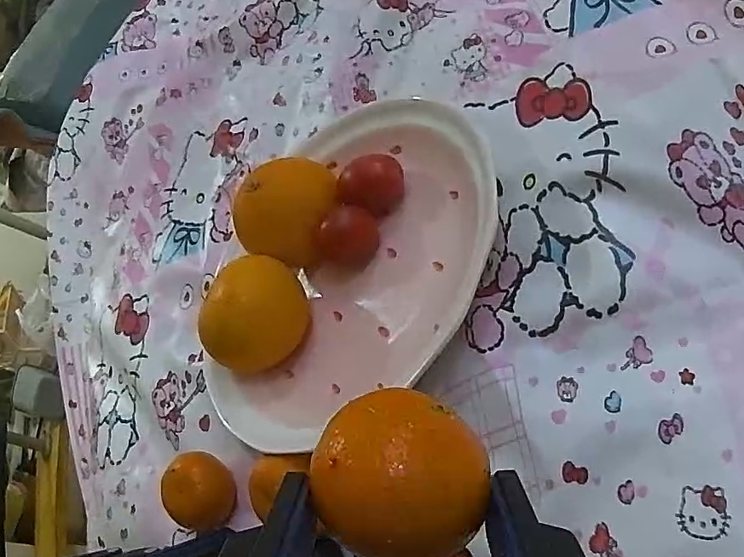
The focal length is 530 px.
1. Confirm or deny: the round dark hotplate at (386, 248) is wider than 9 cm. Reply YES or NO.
No round dark hotplate in view, so I can't say.
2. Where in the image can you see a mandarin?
(401, 475)
